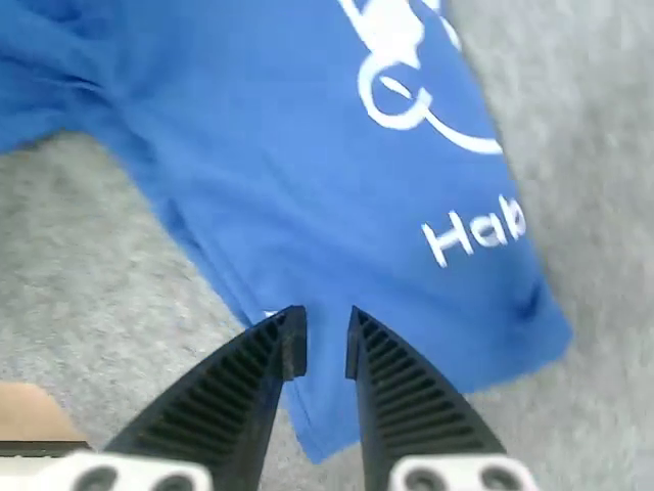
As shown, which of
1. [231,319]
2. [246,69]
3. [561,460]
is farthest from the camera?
[561,460]

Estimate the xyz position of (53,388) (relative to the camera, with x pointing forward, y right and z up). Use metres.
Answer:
(0.235, -0.144, -0.072)

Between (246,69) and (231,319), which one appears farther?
(231,319)

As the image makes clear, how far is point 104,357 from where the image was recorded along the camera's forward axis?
0.231 meters

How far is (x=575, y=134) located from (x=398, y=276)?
0.098m

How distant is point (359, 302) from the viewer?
0.710 ft

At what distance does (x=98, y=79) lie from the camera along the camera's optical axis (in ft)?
0.614

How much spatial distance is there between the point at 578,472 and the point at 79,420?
28.2 cm

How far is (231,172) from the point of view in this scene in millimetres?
197

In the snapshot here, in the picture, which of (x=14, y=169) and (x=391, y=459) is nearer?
(x=391, y=459)

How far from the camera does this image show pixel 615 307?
9.12 inches

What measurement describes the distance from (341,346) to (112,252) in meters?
0.115

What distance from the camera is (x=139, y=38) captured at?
0.182m

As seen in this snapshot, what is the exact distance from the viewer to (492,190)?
0.203 meters

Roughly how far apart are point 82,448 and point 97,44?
205mm

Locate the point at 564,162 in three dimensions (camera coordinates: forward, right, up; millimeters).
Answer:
(204, 101, 37)

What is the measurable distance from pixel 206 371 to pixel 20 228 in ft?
0.524

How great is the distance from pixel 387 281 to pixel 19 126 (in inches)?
6.75

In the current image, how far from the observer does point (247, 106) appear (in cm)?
19.2

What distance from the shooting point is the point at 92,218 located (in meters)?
0.208

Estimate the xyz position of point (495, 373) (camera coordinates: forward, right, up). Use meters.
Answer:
(0.234, 0.080, -0.065)

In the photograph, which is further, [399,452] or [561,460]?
[561,460]

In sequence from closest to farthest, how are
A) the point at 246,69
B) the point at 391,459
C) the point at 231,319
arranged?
the point at 391,459 → the point at 246,69 → the point at 231,319
